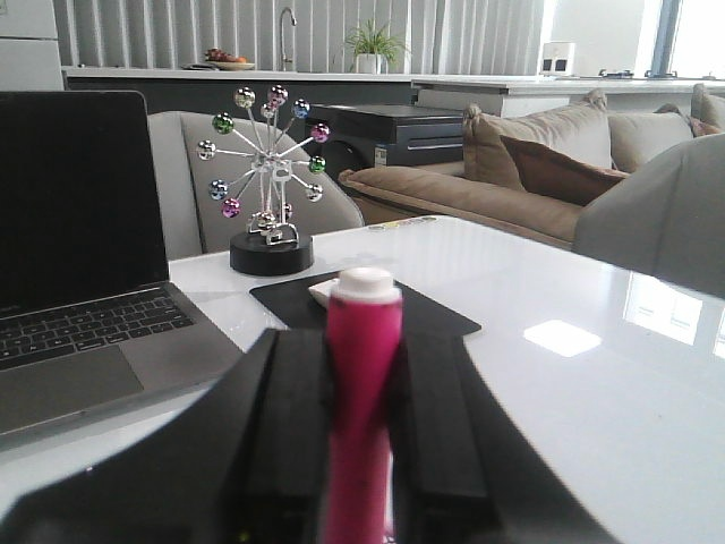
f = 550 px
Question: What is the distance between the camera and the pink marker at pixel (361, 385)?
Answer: 11.0 cm

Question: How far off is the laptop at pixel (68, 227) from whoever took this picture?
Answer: 54.6 cm

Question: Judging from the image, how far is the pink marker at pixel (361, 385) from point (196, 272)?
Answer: 58.7 cm

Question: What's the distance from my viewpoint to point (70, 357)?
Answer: 45.1 cm

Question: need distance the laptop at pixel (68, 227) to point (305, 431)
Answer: 54.2 cm

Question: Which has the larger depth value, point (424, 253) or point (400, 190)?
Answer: point (400, 190)

